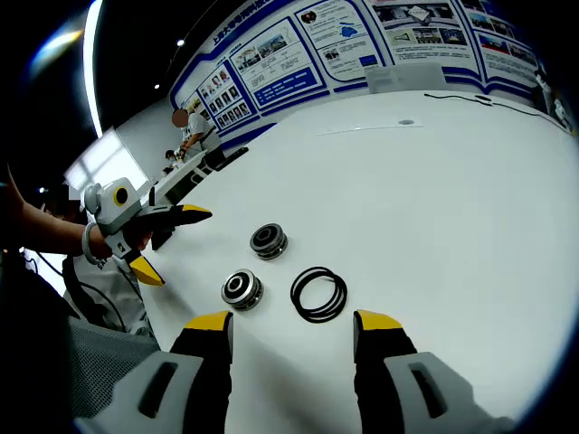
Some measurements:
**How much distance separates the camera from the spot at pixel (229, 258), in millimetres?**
246 millimetres

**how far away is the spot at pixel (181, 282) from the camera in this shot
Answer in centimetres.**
25.0 centimetres

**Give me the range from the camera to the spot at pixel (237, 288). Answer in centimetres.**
17.1 centimetres

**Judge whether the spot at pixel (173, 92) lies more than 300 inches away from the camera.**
Nope

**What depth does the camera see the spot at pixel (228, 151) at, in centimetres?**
368.3 centimetres

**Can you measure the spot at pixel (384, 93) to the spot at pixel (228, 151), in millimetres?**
3576 millimetres

